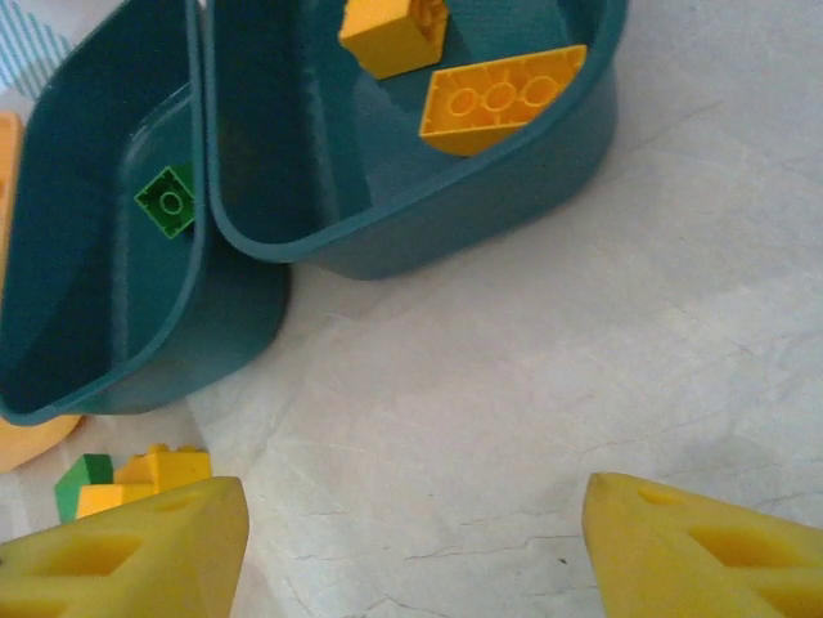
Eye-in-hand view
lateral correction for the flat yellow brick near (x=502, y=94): right
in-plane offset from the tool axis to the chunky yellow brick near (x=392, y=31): 0.8 cm left, 8.6 cm up
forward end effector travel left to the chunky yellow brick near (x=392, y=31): 19.8 cm
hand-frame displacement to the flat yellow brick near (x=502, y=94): 3.6 cm right, 6.1 cm up, 14.9 cm forward
